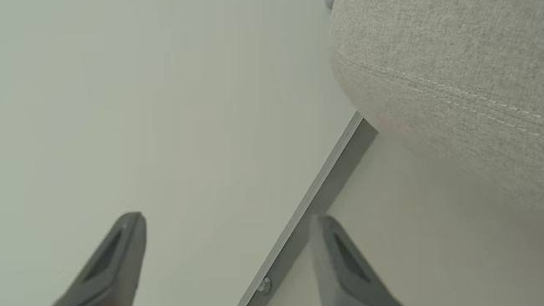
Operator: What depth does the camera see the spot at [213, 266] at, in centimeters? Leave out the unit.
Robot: 84.5
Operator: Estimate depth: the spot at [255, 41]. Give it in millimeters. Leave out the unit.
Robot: 716
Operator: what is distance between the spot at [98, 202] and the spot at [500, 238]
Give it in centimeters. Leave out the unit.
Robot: 64.1
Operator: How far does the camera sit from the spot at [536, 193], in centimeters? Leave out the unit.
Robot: 23.9
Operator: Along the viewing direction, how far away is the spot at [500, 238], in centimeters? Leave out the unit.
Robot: 57.5
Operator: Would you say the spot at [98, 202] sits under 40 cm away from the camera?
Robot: no
